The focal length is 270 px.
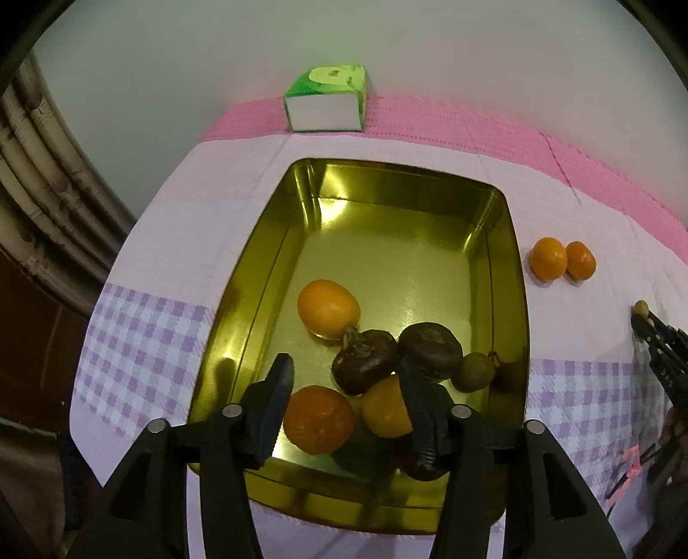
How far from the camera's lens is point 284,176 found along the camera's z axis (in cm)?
18.5

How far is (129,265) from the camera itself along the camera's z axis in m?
0.219

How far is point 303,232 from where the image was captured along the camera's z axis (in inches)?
8.56

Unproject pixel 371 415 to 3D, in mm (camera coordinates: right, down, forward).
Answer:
(14, 65, 128)

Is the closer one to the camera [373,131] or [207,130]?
[373,131]

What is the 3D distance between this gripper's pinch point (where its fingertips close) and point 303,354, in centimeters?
5.1

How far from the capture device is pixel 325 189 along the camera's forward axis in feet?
0.733

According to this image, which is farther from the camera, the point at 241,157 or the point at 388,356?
the point at 241,157

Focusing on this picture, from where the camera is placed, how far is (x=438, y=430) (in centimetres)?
6.8

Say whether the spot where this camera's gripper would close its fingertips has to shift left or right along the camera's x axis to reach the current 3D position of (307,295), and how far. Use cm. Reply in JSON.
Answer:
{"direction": "left", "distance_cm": 2.3}

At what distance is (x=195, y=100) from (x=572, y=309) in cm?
67.1

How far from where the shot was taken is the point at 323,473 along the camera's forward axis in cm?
13.5

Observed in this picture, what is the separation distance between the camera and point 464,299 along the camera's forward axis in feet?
0.606

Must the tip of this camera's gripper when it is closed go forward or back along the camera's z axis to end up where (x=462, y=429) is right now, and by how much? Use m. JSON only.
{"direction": "back", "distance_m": 0.064}

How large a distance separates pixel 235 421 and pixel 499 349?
0.531ft

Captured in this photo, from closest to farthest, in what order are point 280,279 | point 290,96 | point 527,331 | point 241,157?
1. point 527,331
2. point 280,279
3. point 290,96
4. point 241,157

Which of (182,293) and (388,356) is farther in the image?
(182,293)

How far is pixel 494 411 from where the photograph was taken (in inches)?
5.36

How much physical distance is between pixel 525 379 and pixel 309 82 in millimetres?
373

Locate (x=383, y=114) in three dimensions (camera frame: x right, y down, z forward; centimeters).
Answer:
(5.6, -25.3, 31.6)

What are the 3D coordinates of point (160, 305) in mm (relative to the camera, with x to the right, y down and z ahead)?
(-165, 13, 194)

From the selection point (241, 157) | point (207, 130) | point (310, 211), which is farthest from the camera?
point (207, 130)

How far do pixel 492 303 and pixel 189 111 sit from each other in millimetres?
619

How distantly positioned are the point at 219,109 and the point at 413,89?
0.366 meters

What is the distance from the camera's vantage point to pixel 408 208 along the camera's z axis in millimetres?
225

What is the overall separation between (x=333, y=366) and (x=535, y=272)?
0.186 metres

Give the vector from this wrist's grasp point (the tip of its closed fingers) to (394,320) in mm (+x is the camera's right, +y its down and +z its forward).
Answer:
(35, -14, 50)
